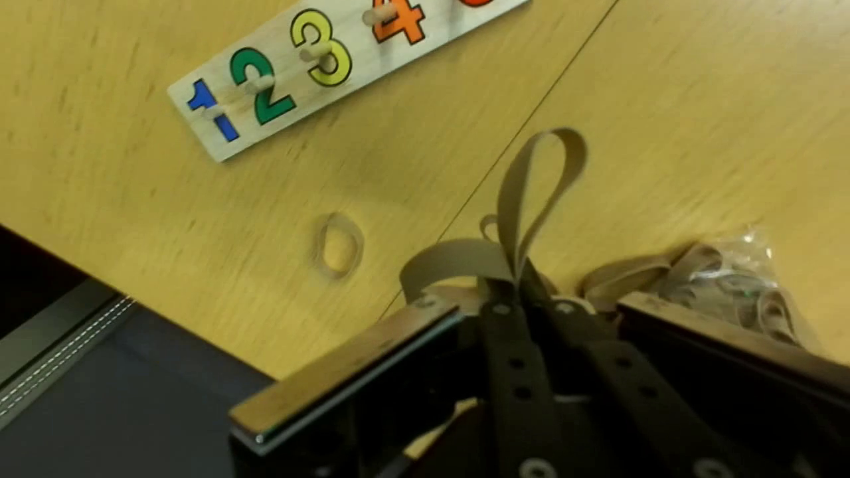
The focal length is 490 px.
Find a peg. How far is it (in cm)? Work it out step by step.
Position in the image: (317, 50)
Edges: (300, 57), (331, 46)
Apparent span = sqrt((331 - 300)^2 + (57 - 46)^2) = 33 px
Real span ≈ 1.8 cm
Distance from the camera = focal length * real span / apparent span = 490 * 1.8 / 33 = 26.7 cm
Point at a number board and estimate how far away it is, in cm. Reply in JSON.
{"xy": [234, 113], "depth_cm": 29.3}
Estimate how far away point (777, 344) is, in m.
0.106
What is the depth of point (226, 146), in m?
0.306
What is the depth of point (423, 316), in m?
0.121
